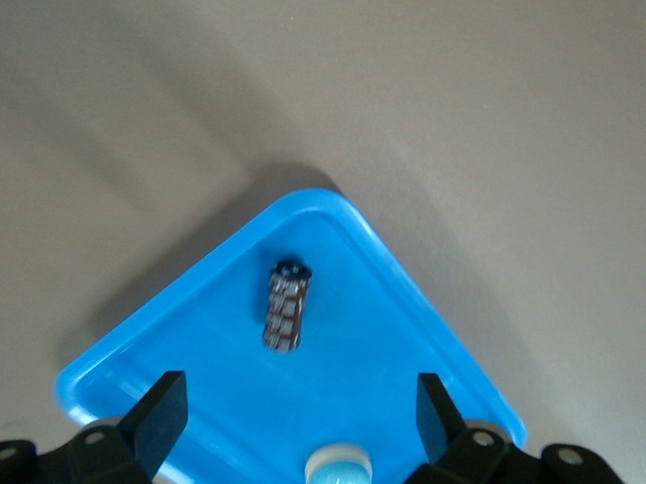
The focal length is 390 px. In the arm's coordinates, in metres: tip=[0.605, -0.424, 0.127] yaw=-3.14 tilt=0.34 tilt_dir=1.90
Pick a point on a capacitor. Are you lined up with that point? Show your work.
Capacitor: at (286, 307)
Spot straight below the gripper: (292, 277)
Error right in the image ≈ -0.006 m
Error up in the image ≈ -0.021 m
Image right, in the arm's axes = (cos(yaw), sin(yaw)) = (cos(-3.14), sin(-3.14)) = (-1.000, -0.002)
Image up, in the arm's axes = (-sin(yaw), cos(yaw)) = (0.002, -1.000)
Move = error right * image right + error up * image up = -0.006 * (-1.000, -0.002) + (-0.021) * (0.002, -1.000) = (0.006, 0.021) m
Target = tip + move = (0.605, -0.424) + (0.006, 0.021) = (0.611, -0.403) m
Length of the move = sqrt(0.006^2 + 0.021^2) = 0.022 m
Lined up (within 0.02 m)? 0.022 >= 0.02, so no
